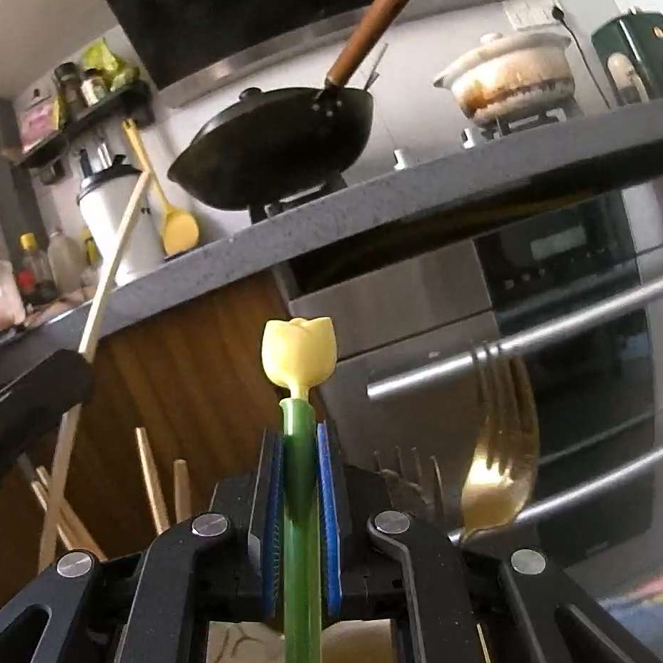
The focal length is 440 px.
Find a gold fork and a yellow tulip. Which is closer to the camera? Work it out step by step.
Gold fork: at (498, 452), depth ≈ 12.1 cm
Yellow tulip: at (300, 352), depth ≈ 14.2 cm
Depths: 12.1 < 14.2
Closer to the camera: gold fork
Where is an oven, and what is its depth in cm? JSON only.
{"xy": [588, 345], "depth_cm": 41.4}
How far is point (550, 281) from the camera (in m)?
0.409
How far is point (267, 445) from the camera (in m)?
0.112
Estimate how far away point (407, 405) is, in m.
0.461
